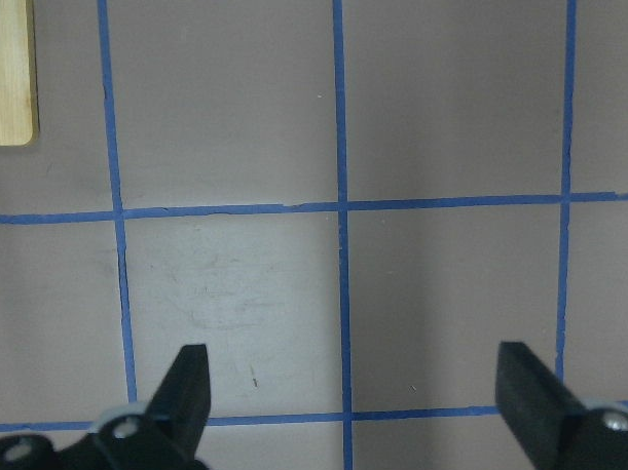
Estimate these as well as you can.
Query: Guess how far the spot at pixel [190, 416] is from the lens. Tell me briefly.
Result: Its depth is about 12.4cm.
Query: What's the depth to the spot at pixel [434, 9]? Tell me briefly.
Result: I'd say 48.7cm.
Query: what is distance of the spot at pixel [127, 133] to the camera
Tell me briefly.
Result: That's 50.0cm.
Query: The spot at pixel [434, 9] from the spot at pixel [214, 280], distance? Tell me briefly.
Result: It comes to 36.2cm.
